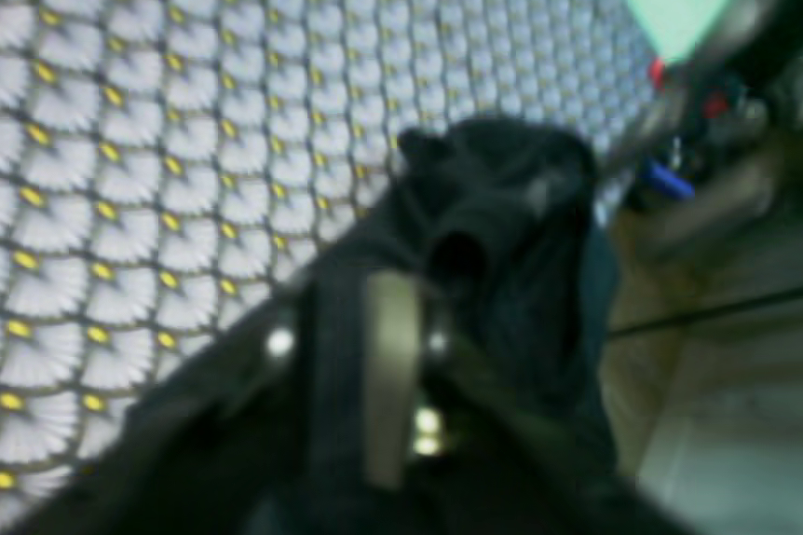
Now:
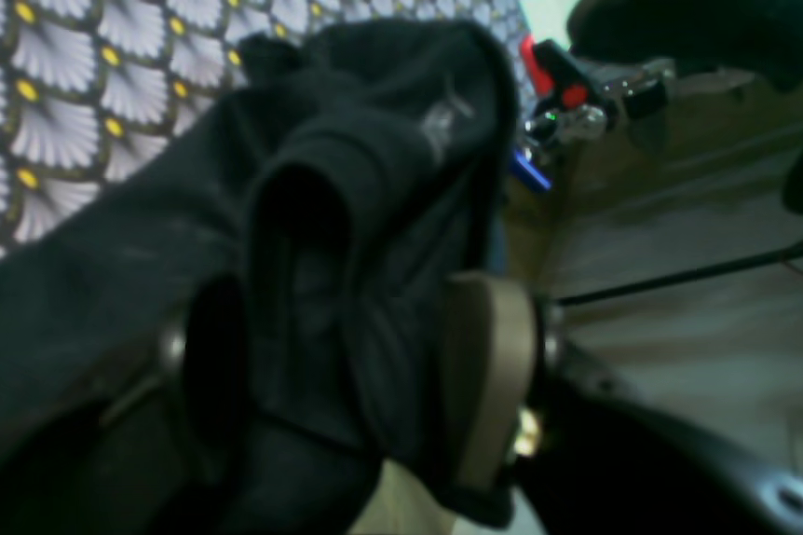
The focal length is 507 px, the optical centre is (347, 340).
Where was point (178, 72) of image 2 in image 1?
[357, 158]
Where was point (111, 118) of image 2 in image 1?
[319, 197]
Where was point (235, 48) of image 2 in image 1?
[394, 136]
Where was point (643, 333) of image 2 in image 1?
out of view
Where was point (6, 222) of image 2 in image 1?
[268, 268]
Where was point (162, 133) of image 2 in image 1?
[349, 201]
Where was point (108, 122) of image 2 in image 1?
[318, 199]
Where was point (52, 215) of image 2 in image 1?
[291, 262]
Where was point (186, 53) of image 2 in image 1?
[361, 144]
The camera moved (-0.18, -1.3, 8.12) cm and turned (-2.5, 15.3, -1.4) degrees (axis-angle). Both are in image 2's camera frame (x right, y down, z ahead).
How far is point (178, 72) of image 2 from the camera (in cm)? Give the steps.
Same point in image 1: (357, 158)
Lens distortion: small
With the camera's turn undone = (357, 158) rotated by (2.5, -15.3, 1.4) degrees = (223, 125)
Shift in y = 125 − 72 = 53 px
Pixels from centre = 125 − 340 = -215 px
Depth = (focal length × move down − pixels from centre × move ahead) ÷ shift = (507 × (-1.3) − (-215) × 8.12) ÷ 53 = (-659.1 − (-1745.8)) ÷ 53 = 1086.7 ÷ 53 = 20.5 cm
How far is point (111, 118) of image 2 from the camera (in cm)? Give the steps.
Same point in image 1: (319, 197)
Lens distortion: small
With the camera's turn undone = (319, 197) rotated by (2.5, -15.3, 1.4) degrees = (180, 162)
Shift in x = 180 − 111 = 69 px
Pixels from centre = 180 − 347 = -167 px
Depth = (focal length × move right − pixels from centre × move ahead) ÷ shift = (507 × (-0.18) − (-167) × 8.12) ÷ 69 = (-91.26 − (-1356.04)) ÷ 69 = 1264.78 ÷ 69 = 18.3 cm
